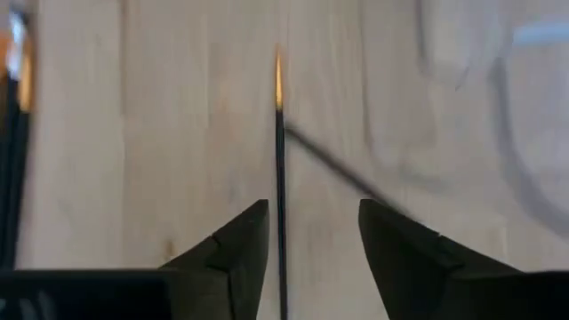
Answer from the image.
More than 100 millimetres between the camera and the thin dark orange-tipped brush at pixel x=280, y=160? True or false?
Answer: true
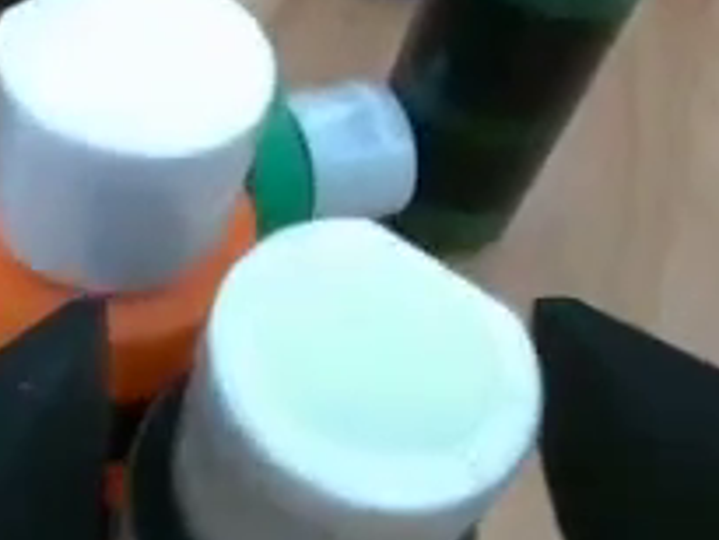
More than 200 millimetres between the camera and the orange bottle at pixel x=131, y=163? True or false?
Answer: false
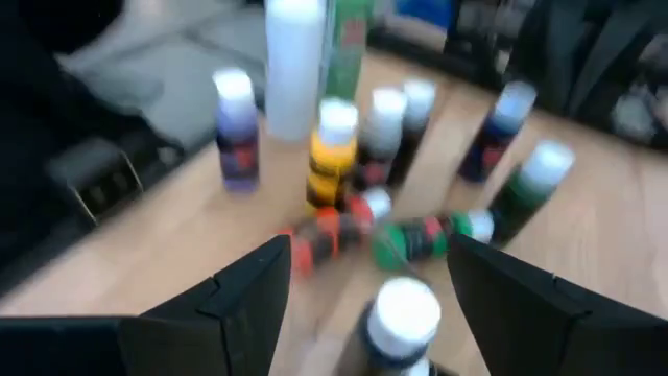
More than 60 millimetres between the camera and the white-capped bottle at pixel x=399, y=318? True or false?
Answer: true
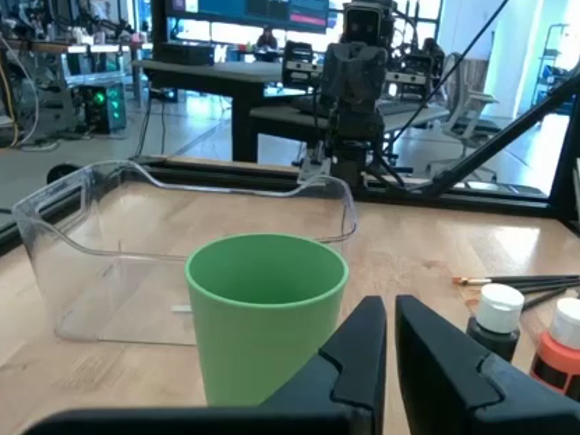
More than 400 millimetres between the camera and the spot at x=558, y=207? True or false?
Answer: true
